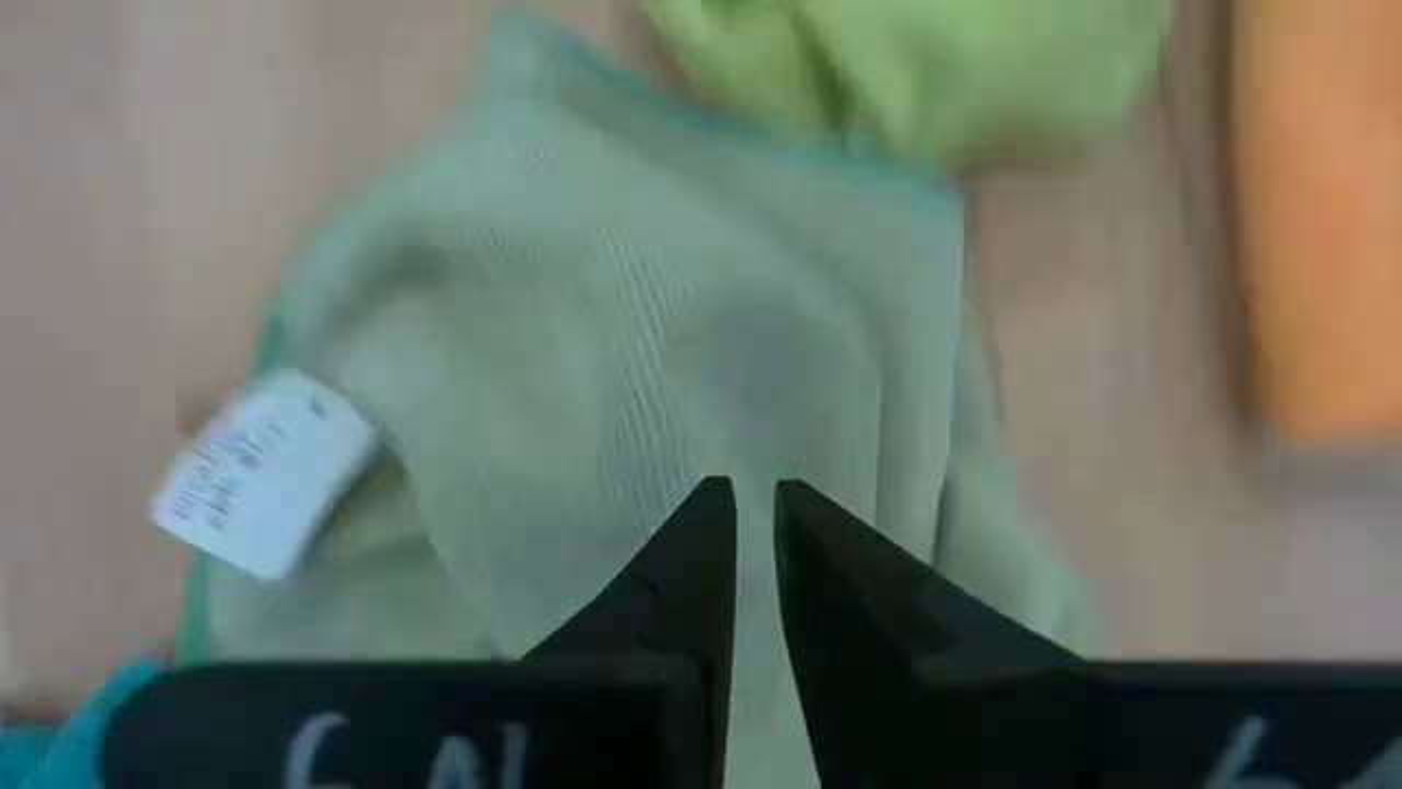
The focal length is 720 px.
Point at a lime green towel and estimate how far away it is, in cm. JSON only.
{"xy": [943, 79], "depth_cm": 18.0}
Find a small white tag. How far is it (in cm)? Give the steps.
Pixel: (266, 472)
Endpoints: (208, 551), (324, 387)
Apparent span = √((324 − 208)² + (551 − 387)²) = 201 px
Real span ≈ 4.9 cm
Depth = focal length × real span ÷ apparent span = 720 × 4.9 ÷ 201 = 17.6 cm
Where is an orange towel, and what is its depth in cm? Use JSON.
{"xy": [1317, 44], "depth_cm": 21.9}
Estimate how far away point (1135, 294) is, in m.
0.232
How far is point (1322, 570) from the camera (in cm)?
24.2
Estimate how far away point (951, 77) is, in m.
0.179
